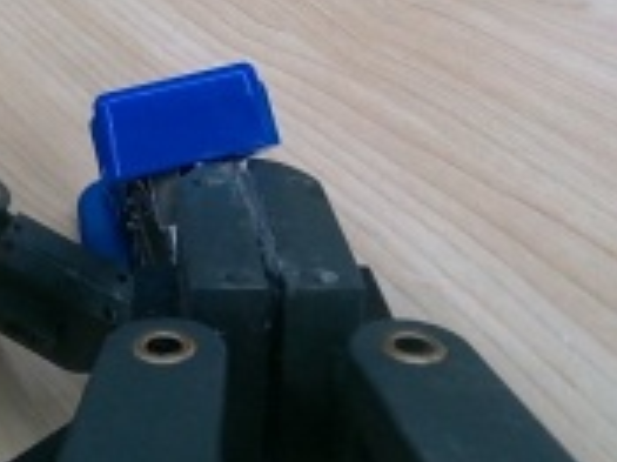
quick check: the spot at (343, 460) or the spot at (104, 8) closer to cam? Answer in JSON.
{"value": "spot at (343, 460)"}
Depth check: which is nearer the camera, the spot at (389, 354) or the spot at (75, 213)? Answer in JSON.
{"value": "spot at (389, 354)"}
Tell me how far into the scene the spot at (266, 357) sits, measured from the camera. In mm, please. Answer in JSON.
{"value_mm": 81}
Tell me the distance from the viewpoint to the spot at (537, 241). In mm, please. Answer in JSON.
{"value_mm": 232}
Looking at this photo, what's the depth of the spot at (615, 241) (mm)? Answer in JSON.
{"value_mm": 233}
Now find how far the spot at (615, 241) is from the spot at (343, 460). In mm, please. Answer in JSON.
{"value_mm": 176}
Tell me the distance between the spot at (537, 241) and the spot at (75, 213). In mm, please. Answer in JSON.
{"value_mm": 137}
